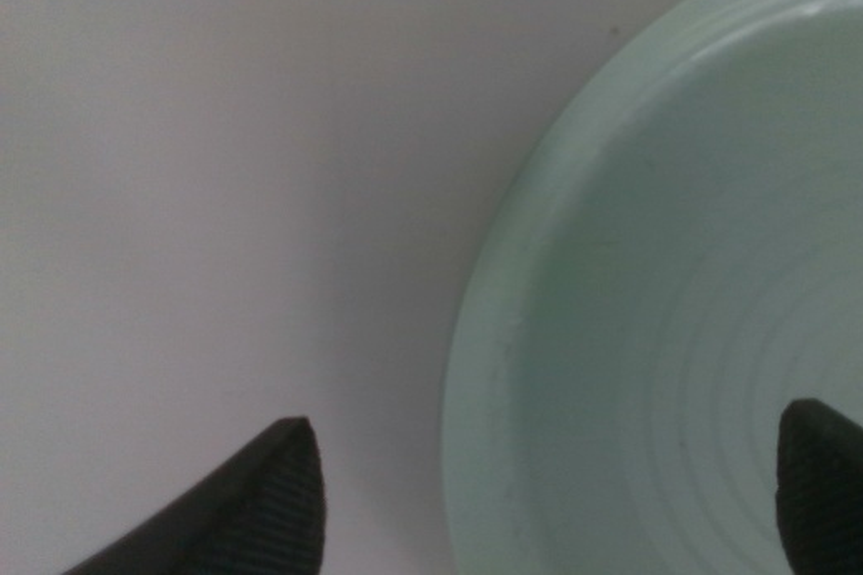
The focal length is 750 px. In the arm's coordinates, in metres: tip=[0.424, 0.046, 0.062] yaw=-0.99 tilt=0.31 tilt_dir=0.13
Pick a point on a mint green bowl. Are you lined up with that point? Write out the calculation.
Mint green bowl: pixel (774, 237)
Spot straight below the gripper: (524, 410)
Offset right in the picture ≈ 0.056 m
Offset up in the picture ≈ 0.034 m
Picture right, in the arm's axes = (cos(yaw), sin(yaw)) = (cos(-0.99), sin(-0.99)) = (0.549, -0.836)
Picture up, in the arm's axes = (-sin(yaw), cos(yaw)) = (0.836, 0.549)
Move = offset right × picture right + offset up × picture up = 0.056 × (0.549, -0.836) + 0.034 × (0.836, 0.549) = (0.059, -0.028) m
New position = tip + move = (0.424, 0.046) + (0.059, -0.028) = (0.483, 0.018) m
Length of the move = √(0.059² + (-0.028)²) = 0.065 m
Lined up (within 0.02 m)? 0.065 ≥ 0.02, so no
